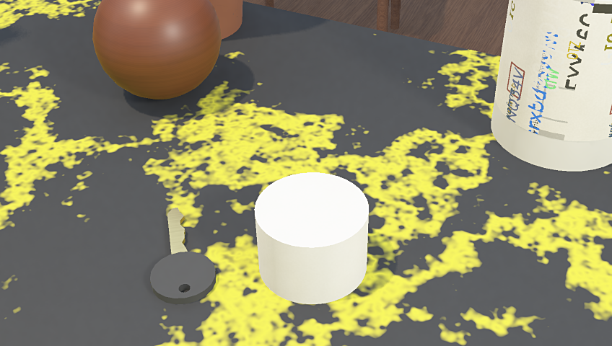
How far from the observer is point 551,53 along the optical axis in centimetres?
29.6

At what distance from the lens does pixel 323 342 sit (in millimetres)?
257

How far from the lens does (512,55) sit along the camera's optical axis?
313 millimetres

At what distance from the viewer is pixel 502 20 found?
239.7 centimetres

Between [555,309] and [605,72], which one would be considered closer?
[555,309]

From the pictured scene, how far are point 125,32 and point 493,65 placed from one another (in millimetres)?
175

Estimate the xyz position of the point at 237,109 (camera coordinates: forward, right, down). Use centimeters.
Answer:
(36.4, -3.1, -2.9)

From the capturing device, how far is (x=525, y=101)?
1.034ft

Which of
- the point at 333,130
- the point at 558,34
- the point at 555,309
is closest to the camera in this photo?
the point at 555,309

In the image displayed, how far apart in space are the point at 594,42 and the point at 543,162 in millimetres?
57

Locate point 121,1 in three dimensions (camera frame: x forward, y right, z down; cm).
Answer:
(33.6, -7.7, -7.2)

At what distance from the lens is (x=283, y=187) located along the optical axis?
27.8 cm

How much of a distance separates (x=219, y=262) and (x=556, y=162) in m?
0.141

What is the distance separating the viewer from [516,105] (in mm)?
320

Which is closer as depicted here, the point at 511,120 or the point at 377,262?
the point at 377,262

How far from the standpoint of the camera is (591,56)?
0.291 metres

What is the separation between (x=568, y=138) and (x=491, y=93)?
0.063m
